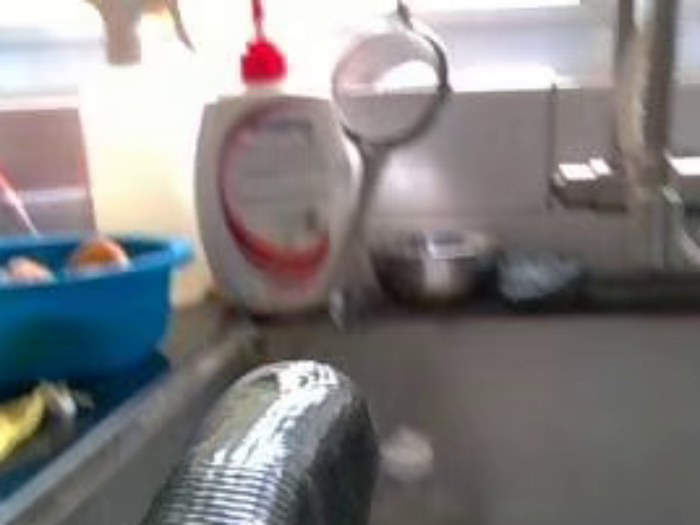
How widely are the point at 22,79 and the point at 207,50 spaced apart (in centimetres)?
12.9

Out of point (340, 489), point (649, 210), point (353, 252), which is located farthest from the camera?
point (353, 252)

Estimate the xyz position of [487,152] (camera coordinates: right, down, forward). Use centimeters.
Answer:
(8.8, -6.9, 66.8)

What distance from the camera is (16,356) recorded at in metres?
0.501

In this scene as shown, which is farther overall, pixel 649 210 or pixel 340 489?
pixel 649 210

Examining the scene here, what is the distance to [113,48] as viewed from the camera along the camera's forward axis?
2.226 ft

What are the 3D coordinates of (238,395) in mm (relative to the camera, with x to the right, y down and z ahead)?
(-9, 12, 95)

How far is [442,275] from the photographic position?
24.83 inches

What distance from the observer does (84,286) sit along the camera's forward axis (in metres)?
0.500

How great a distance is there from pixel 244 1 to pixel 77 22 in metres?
0.115

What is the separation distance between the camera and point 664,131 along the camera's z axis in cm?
45.5

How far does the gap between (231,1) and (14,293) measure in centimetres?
25.4

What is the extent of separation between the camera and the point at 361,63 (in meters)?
0.671

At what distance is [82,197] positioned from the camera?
0.691 meters

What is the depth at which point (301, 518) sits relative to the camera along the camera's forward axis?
0.074 meters

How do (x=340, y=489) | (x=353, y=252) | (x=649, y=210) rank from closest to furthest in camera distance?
(x=340, y=489)
(x=649, y=210)
(x=353, y=252)

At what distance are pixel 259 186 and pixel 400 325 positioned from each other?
116mm

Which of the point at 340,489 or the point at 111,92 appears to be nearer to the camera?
the point at 340,489

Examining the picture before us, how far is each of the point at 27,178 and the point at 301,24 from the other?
201mm

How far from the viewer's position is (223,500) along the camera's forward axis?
71 millimetres

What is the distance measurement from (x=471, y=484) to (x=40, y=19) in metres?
0.401

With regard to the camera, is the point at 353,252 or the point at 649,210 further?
the point at 353,252

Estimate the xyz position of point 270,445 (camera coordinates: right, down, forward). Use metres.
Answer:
(-0.006, 0.014, 0.080)
